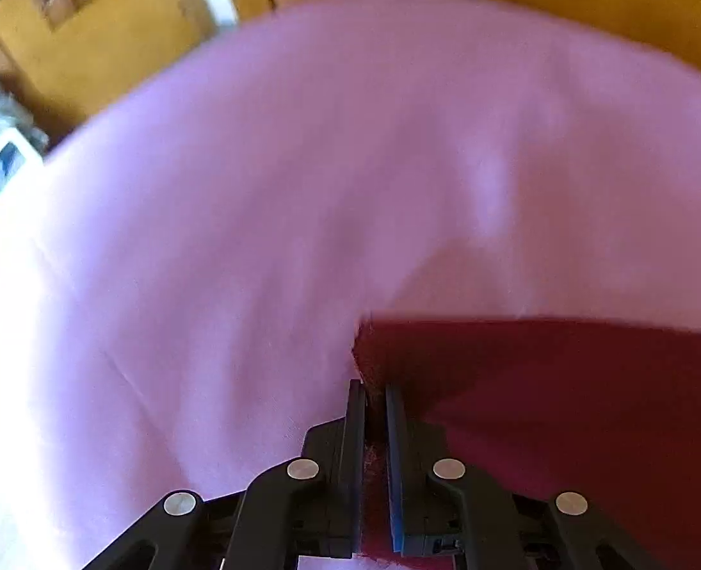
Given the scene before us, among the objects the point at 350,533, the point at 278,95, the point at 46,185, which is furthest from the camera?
the point at 46,185

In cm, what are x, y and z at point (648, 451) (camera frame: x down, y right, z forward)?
(5.1, 9.0, 8.7)

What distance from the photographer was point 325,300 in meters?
0.13

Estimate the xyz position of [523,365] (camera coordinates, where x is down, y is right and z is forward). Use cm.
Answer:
(2.3, 5.0, 10.5)

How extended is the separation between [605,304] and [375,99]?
133 millimetres

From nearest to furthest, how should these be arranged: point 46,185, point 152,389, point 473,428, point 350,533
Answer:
point 350,533, point 473,428, point 152,389, point 46,185

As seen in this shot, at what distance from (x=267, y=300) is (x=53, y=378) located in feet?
0.37

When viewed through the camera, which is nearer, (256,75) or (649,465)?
(649,465)

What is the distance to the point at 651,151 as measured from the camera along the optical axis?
13.2cm

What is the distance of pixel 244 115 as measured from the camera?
0.609 feet

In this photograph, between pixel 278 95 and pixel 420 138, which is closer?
pixel 420 138

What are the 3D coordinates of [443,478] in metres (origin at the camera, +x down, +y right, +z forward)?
(0.039, 0.019, 0.072)

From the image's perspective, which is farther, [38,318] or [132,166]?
[132,166]

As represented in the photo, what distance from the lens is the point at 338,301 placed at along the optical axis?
12.8cm

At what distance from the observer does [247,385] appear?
0.12 meters

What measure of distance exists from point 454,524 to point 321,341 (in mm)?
71

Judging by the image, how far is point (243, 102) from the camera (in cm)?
19.3

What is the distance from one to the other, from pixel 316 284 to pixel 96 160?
0.19 metres

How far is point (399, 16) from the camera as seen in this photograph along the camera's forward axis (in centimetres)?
21.0

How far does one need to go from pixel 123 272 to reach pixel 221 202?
0.175 feet

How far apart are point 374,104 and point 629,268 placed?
129 millimetres

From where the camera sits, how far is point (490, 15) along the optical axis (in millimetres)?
198

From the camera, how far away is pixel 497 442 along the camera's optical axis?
0.10 metres
